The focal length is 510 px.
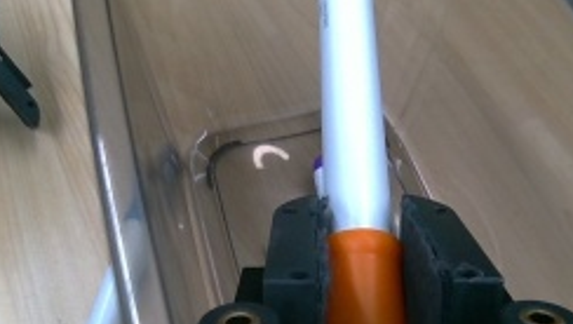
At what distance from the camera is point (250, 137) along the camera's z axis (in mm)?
291

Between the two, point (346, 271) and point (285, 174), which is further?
point (285, 174)

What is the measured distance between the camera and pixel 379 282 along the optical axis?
88 mm

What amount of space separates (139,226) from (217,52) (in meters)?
0.204

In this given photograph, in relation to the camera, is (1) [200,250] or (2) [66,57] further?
(2) [66,57]

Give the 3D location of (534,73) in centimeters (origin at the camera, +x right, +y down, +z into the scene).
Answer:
(9.7, -3.4, 19.7)

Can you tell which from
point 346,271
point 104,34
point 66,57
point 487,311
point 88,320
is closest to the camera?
point 487,311

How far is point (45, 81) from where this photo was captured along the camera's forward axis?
0.305 meters

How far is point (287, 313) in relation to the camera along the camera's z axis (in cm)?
7.1

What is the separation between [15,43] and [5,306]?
6.39 inches

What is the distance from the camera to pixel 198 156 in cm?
28.3

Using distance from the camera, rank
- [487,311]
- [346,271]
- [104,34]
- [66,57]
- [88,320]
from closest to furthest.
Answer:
1. [487,311]
2. [346,271]
3. [104,34]
4. [88,320]
5. [66,57]

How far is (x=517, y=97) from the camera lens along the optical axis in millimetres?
210

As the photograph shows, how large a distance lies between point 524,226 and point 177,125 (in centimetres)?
20.0

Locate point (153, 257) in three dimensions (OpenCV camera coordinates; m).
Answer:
(-0.030, 0.022, 0.119)

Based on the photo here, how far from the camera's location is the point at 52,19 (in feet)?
1.081

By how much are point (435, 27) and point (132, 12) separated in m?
0.139

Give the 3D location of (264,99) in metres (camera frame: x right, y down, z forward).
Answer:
(-0.012, -0.036, 0.305)

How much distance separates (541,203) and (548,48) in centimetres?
11.9

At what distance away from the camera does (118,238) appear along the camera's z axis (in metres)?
0.120

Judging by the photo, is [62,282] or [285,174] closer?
[62,282]

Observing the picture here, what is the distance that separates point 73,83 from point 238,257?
5.66 inches

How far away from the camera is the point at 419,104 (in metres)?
0.283
